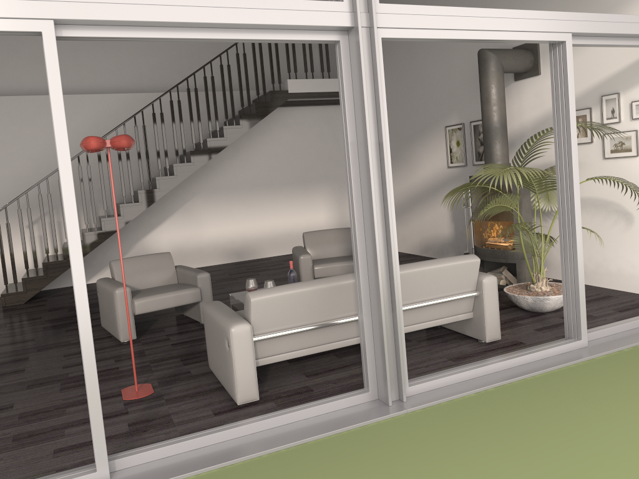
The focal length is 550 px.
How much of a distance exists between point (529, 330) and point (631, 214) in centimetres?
177

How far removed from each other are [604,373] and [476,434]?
118 cm

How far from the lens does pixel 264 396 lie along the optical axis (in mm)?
3608

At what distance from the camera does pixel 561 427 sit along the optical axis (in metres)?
2.86

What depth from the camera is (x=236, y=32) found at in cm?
294

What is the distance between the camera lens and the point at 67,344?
532 cm

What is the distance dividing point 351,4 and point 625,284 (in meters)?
4.11

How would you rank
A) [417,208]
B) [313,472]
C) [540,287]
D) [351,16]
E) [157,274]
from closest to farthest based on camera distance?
[313,472]
[351,16]
[540,287]
[157,274]
[417,208]

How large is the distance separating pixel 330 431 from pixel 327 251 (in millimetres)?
3898

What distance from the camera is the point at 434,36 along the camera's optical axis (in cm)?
334

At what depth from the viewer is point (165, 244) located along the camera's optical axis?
30.6 feet

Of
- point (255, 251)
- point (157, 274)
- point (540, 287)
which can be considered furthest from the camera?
point (255, 251)

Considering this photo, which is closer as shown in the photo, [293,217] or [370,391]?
[370,391]

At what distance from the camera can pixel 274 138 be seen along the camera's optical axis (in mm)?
10019

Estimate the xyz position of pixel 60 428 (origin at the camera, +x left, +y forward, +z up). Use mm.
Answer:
(1588, 3395, -1294)

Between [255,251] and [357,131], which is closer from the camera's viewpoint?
[357,131]

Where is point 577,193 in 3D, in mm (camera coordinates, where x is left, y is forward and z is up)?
(-1799, 3855, 171)

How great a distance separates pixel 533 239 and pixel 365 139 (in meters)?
2.57

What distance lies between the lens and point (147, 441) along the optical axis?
123 inches

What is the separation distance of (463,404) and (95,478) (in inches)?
79.3

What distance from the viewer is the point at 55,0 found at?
2.52m

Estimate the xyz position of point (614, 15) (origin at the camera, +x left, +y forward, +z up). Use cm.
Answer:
(-209, 392, 144)
